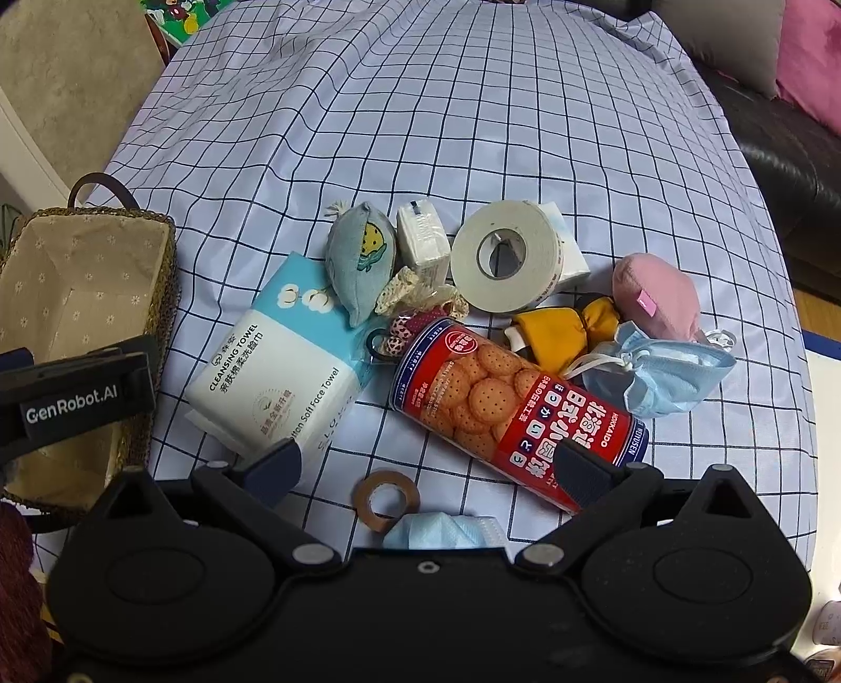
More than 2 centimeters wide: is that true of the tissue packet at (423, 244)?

Yes

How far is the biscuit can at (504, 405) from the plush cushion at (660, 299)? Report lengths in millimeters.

~132 millimeters

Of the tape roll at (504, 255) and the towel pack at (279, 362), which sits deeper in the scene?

The tape roll

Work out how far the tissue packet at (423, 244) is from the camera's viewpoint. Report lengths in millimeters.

~259 millimeters

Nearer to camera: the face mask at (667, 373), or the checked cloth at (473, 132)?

The face mask

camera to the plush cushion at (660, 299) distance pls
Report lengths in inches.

~9.2 inches

